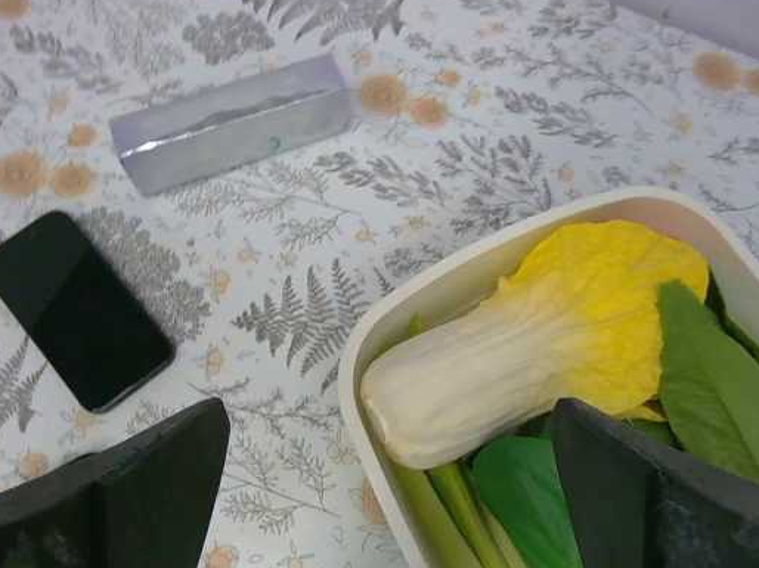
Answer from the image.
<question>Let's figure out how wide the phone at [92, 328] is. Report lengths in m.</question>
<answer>I'd estimate 0.071 metres.</answer>
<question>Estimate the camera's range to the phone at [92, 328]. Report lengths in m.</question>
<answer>It's roughly 0.398 metres from the lens.</answer>
